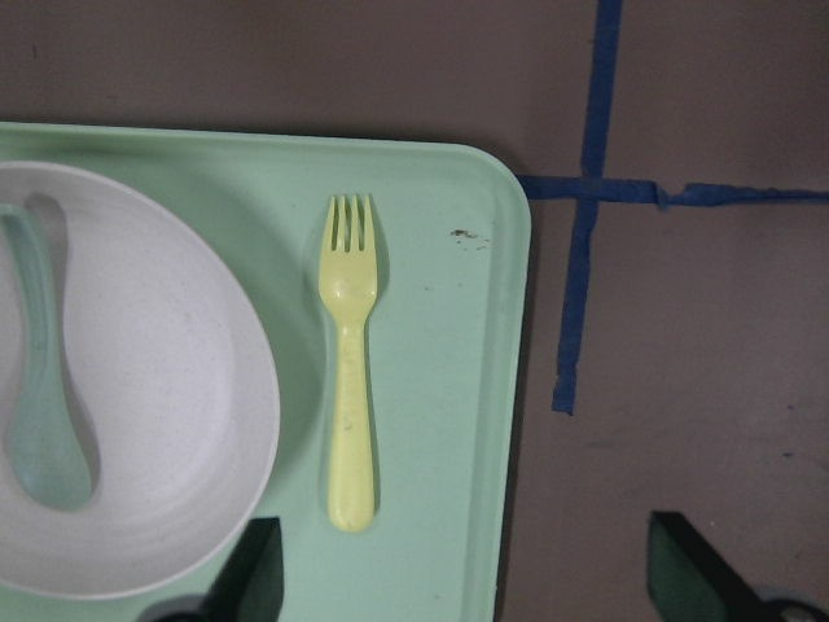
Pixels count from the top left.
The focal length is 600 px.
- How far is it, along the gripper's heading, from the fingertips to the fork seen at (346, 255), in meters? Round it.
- To be level with the fork seen at (346, 255), the gripper must still advance 0.11 m.
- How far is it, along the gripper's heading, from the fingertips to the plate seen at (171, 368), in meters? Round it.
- To be level with the plate seen at (171, 368), the gripper must still advance 0.12 m.
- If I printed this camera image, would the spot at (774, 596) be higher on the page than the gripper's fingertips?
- No.
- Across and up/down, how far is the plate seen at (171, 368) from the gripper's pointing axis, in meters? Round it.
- Aligning the claw with the plate seen at (171, 368) in the end effector's frame takes 0.13 m to the left and 0.02 m up.
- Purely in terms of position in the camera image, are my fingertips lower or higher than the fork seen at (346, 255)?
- In the camera image, the fingertips appear lower than the fork seen at (346, 255).
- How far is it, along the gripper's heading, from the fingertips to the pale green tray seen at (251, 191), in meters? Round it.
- To be level with the pale green tray seen at (251, 191), the gripper must still advance 0.11 m.
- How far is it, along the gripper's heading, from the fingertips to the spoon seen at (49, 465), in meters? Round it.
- To be level with the spoon seen at (49, 465), the gripper must still advance 0.12 m.
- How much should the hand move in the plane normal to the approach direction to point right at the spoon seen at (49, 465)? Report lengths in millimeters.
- The in-plane displacement from the gripper axis to the spoon seen at (49, 465) amounts to 188 mm to the left and 28 mm down.
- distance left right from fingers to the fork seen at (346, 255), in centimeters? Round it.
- Compared with the fingertips, the fork seen at (346, 255) sits off to the side by 4 cm to the left.
